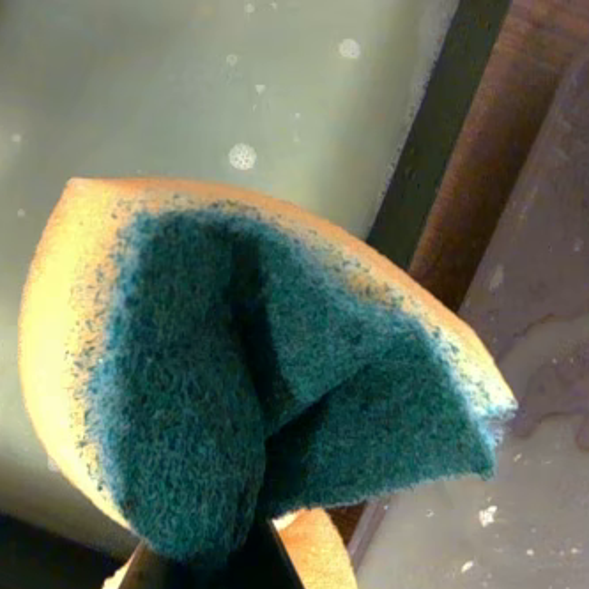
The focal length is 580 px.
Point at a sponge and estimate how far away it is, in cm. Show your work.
Position in the image: (260, 382)
Edge pixels: (185, 561), (318, 220)
Apparent span = sqrt((318 - 185)**2 + (561 - 220)**2) = 366 px
Actual span ~ 4.8 cm
Depth = focal length * actual span / apparent span = 580 * 4.8 / 366 = 7.6 cm
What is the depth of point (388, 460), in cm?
8.2
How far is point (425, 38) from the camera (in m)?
0.21
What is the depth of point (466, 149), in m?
0.22
